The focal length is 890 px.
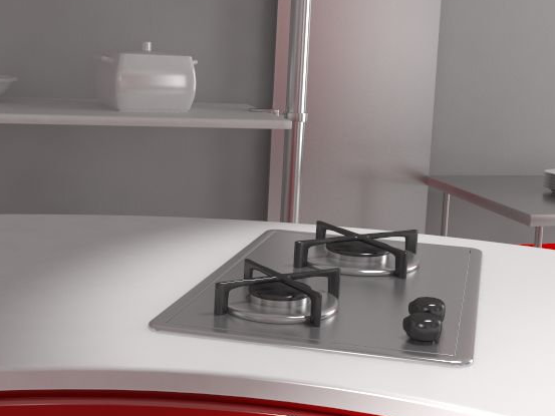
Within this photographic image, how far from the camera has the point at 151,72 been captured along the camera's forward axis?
2.50 meters

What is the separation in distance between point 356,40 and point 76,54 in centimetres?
93

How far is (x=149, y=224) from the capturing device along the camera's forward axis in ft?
4.23

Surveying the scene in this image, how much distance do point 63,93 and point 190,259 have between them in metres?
1.90

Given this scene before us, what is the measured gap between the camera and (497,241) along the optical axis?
3.41 metres

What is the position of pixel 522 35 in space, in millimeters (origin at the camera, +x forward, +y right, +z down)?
(3273, 924, -651)

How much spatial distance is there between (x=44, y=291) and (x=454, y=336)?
0.42 meters

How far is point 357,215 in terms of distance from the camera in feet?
10.4

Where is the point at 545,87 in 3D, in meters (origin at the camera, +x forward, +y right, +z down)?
(3.34, 1.03, -0.46)

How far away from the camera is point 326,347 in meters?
0.80

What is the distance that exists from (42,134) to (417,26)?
1.31 meters

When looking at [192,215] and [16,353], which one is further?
[192,215]

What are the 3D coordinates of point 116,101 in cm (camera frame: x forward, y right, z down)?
(248, -44, -30)

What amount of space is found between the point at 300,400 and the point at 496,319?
27 centimetres

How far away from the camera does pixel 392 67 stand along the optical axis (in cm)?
308

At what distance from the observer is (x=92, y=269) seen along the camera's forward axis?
1.04 metres

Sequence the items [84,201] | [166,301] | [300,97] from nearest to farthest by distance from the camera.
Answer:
[166,301]
[300,97]
[84,201]

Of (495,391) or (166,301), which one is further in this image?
(166,301)

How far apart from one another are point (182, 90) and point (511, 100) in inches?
54.9

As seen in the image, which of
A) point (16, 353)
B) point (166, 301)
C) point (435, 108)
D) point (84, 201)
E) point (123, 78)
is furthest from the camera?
point (435, 108)

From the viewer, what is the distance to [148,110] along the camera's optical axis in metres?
2.53

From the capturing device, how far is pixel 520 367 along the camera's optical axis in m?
0.78

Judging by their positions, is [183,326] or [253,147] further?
[253,147]
